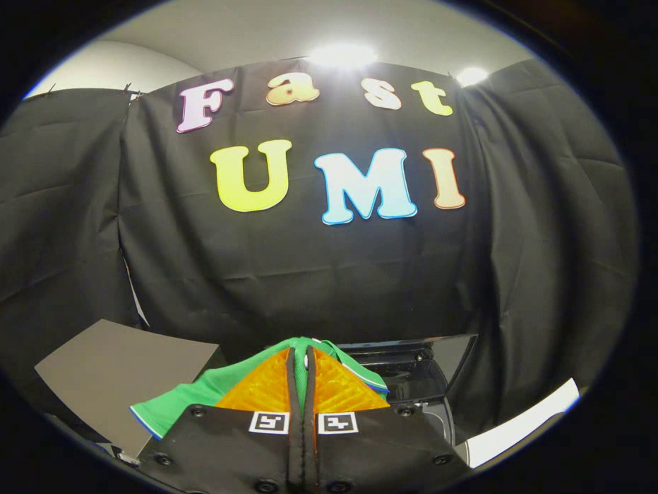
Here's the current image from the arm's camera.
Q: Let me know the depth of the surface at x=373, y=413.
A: roughly 6.1 cm
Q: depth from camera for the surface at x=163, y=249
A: roughly 79.1 cm
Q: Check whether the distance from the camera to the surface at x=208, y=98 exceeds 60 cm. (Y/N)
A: Y
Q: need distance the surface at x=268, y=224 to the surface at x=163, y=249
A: roughly 47.6 cm
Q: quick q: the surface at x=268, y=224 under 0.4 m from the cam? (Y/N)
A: N
